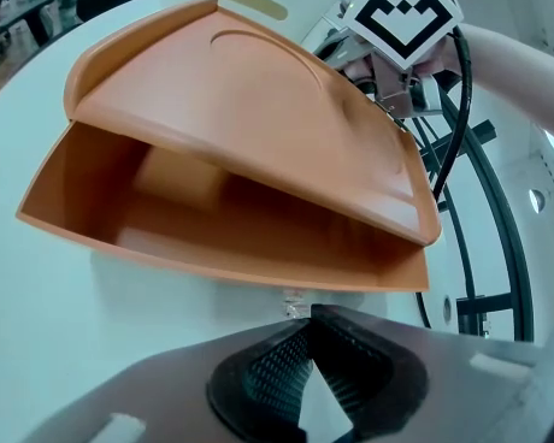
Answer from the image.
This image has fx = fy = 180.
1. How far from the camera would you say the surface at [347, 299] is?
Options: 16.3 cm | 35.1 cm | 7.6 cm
16.3 cm
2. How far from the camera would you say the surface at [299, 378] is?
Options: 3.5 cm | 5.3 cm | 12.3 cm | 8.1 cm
8.1 cm
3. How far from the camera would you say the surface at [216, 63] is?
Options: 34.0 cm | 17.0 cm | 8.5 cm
8.5 cm
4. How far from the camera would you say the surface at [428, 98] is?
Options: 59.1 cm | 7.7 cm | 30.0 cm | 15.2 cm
15.2 cm
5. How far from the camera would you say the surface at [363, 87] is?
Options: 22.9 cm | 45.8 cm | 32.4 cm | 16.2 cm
16.2 cm
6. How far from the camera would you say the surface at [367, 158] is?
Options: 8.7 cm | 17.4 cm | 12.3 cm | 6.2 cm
12.3 cm
